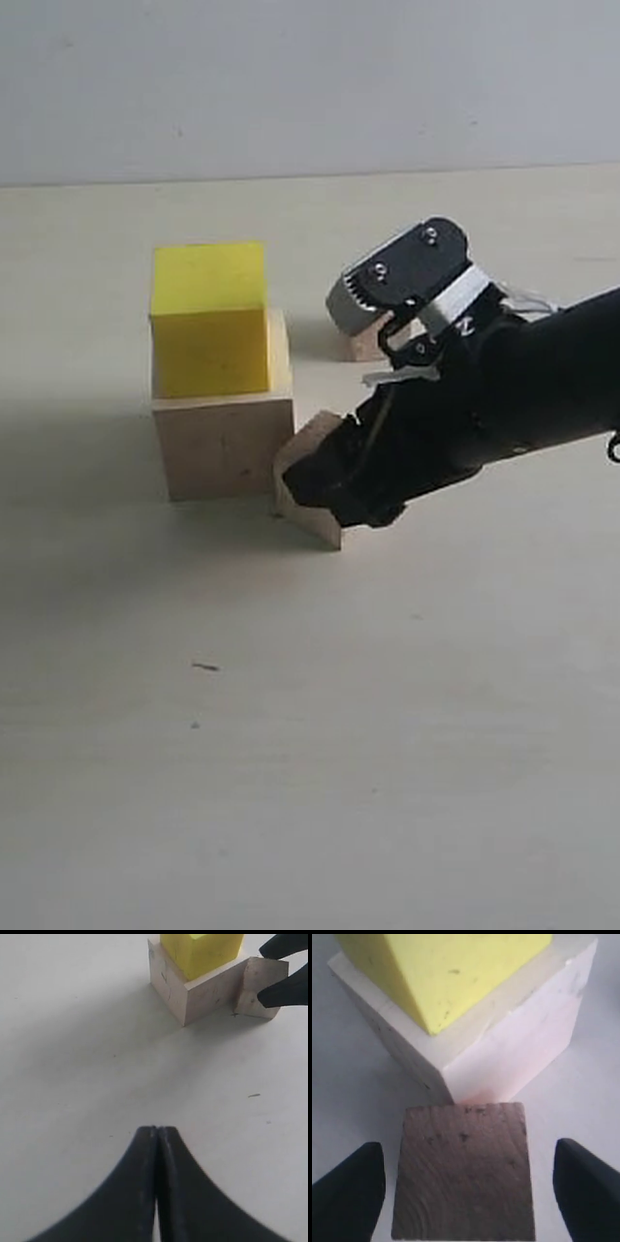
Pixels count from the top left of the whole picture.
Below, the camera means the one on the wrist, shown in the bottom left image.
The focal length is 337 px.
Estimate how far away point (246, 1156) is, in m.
0.351
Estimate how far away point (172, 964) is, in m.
0.357
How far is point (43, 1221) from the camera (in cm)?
33.2
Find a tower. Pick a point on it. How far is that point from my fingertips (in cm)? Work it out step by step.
Where the fingertips would meet: pixel (161, 1151), depth ≈ 12.0 cm
Tower: pixel (196, 961), depth ≈ 32.3 cm
Forward = object depth - fingertip depth = 32.3 - 12.0 = 20.3 cm
Right of the fingertips ≈ 3.6 cm
Down from the fingertips ≈ -12.8 cm
Total distance = √(forward² + right² + down²) = √(20.3² + 3.6² + (-12.8)²) = 24.3 cm
